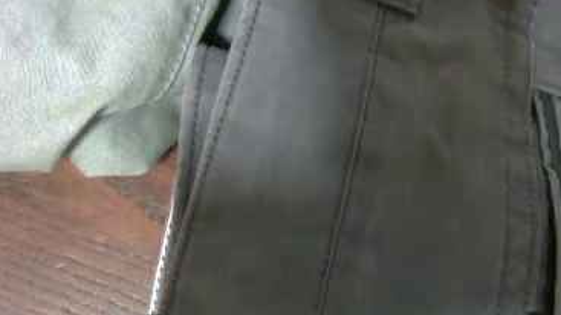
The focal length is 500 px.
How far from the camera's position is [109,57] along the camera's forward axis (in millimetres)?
135

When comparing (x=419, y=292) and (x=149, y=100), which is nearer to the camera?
(x=419, y=292)

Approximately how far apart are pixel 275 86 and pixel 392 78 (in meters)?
0.031

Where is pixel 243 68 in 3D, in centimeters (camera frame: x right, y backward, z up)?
(-0.9, -12.5, 2.2)

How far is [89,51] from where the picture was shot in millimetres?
135

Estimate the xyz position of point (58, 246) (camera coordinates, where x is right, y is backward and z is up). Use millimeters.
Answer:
(-66, -157, -27)

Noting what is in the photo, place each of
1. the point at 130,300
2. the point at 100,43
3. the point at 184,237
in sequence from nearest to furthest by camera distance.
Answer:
the point at 184,237
the point at 100,43
the point at 130,300

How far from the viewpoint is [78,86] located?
13.5cm

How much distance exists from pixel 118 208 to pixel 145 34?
0.055m

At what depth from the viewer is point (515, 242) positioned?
0.121 meters

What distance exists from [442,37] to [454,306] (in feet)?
0.238

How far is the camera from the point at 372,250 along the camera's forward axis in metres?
0.119

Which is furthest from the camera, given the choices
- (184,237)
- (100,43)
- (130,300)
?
(130,300)

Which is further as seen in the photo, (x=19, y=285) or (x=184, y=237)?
(x=19, y=285)

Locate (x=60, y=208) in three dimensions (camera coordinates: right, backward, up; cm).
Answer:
(-6.6, -15.9, -1.6)

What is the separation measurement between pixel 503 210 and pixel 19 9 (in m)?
0.135

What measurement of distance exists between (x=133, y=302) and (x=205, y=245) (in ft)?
0.177

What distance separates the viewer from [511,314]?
11.9 centimetres

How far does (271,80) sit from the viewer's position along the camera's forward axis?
0.125m

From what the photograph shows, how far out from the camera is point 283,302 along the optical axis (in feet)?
0.378

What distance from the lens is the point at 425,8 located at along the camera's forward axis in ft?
0.441

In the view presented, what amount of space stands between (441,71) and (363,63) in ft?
0.074

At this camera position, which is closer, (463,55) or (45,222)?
(463,55)
